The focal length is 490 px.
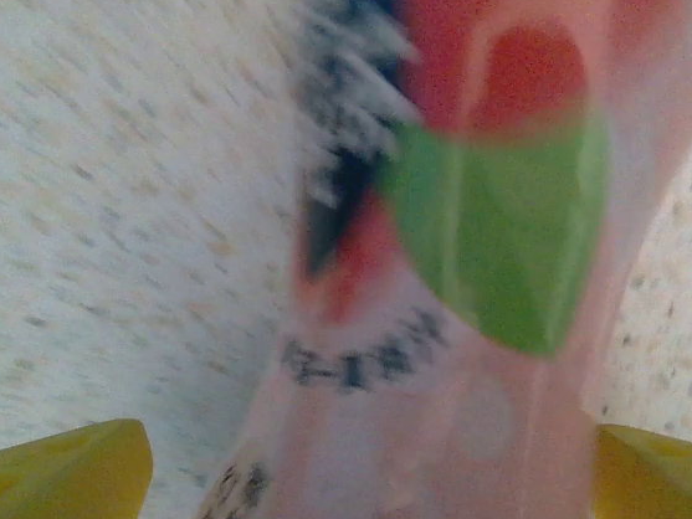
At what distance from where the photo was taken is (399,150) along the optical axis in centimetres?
11.4

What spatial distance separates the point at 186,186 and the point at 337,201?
0.138 feet

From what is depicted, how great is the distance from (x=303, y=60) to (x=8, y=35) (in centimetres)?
8.8

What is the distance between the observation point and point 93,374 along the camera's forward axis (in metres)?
0.136

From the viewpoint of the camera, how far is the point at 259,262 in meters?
0.126

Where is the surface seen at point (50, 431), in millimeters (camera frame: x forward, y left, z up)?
(139, 86, -50)

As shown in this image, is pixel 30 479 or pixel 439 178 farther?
pixel 439 178

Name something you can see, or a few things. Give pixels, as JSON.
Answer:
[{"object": "pink bottle", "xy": [456, 384]}]

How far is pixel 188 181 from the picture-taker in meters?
0.130

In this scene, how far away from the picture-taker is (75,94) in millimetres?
136

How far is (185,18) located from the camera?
129 millimetres

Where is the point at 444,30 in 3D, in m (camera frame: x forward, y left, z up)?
(0.114, -0.023, 0.054)

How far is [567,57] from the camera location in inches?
4.32

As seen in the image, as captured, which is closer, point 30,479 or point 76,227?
point 30,479

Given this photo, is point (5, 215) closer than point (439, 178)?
No

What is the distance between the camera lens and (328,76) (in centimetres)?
12.2

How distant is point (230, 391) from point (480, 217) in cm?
7.8

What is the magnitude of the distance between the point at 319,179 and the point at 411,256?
3.1cm
